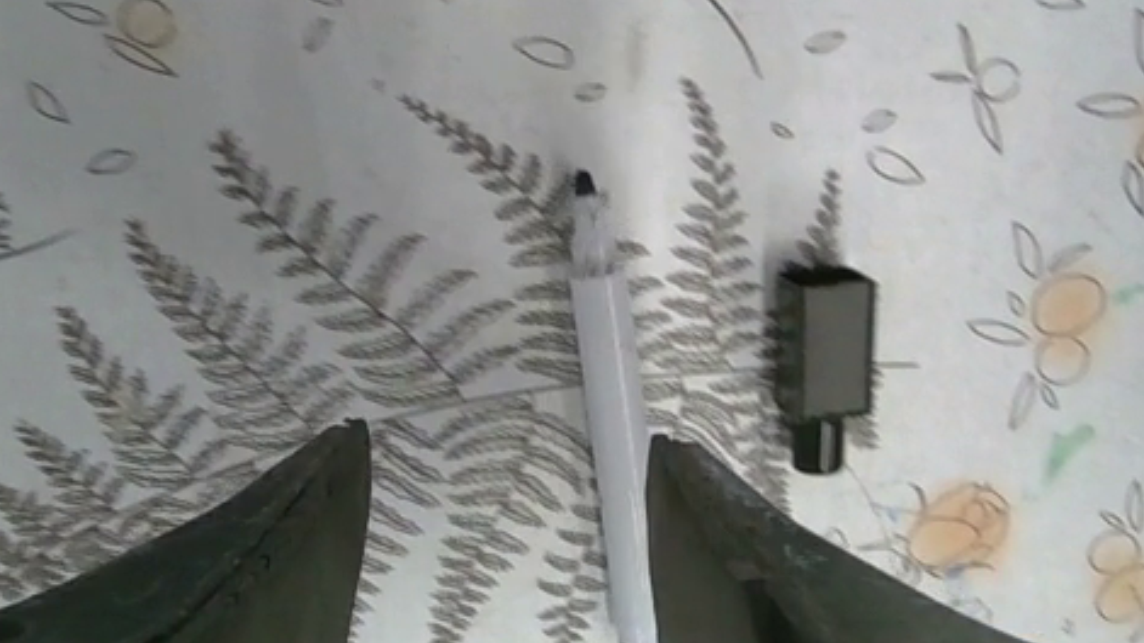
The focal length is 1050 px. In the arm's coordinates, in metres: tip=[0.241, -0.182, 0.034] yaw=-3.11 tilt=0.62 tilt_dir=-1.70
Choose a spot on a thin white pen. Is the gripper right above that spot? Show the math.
Thin white pen: pixel (608, 433)
Going straight down, the gripper lands at: (482, 408)
Error right in the picture ≈ 0.021 m
Error up in the picture ≈ -0.006 m
Picture right, in the arm's axes = (cos(yaw), sin(yaw)) = (cos(-3.11), sin(-3.11)) = (-1.000, -0.032)
Picture up, in the arm's axes = (-sin(yaw), cos(yaw)) = (0.032, -1.000)
Move = error right × picture right + error up × picture up = 0.021 × (-1.000, -0.032) + (-0.006) × (0.032, -1.000) = (-0.021, 0.005) m
Goal = tip + move = (0.241, -0.182) + (-0.021, 0.005) = (0.220, -0.177) m
Distance to move = √((-0.021)² + 0.005²) = 0.022 m
Lined up (within 0.02 m)? 0.022 ≥ 0.02, so no
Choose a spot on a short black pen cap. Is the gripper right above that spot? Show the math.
Short black pen cap: pixel (822, 367)
Going straight down, the gripper lands at: (482, 408)
Error right in the picture ≈ 0.056 m
Error up in the picture ≈ 0.006 m
Picture right, in the arm's axes = (cos(yaw), sin(yaw)) = (cos(-3.11), sin(-3.11)) = (-1.000, -0.032)
Picture up, in the arm's axes = (-sin(yaw), cos(yaw)) = (0.032, -1.000)
Move = error right × picture right + error up × picture up = 0.056 × (-1.000, -0.032) + 0.006 × (0.032, -1.000) = (-0.056, -0.008) m
Goal = tip + move = (0.241, -0.182) + (-0.056, -0.008) = (0.185, -0.190) m
Distance to move = √((-0.056)² + (-0.008)²) = 0.057 m
Lined up (within 0.02 m)? 0.057 ≥ 0.02, so no
